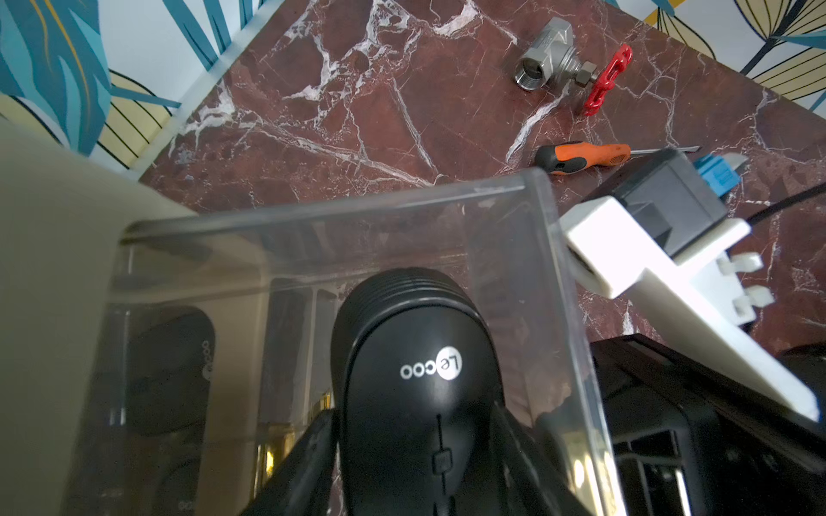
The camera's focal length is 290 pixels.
Horizontally, the red handwheel at (617, 65) is offset from the gripper to the right.
Measured sideways from the fingers, the position of the orange-handled screwdriver at (563, 158) is 155 millimeters right.
Only counting the approach direction, the orange-handled screwdriver at (563, 158) is forward of the fingertip plane by 243 millimeters.
Depth-wise, along the approach, the red handwheel at (617, 65) lies in front of the fingers by 270 millimeters.
